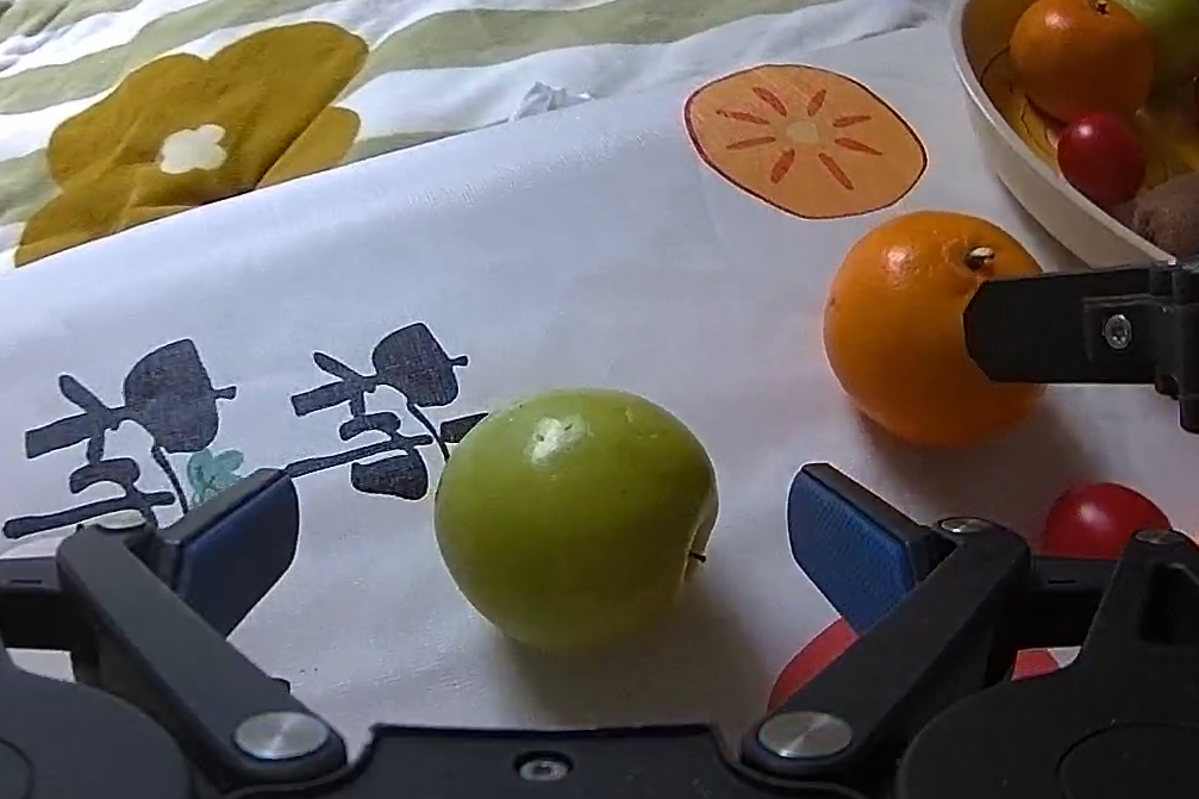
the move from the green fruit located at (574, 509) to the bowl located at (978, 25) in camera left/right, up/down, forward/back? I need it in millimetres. 161 mm right / 138 mm up / 152 mm forward
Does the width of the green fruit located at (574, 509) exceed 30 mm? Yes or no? yes
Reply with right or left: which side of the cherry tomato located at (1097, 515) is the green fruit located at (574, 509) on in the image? left
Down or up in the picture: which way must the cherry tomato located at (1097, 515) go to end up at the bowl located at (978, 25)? up
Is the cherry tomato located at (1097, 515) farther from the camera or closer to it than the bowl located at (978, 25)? closer
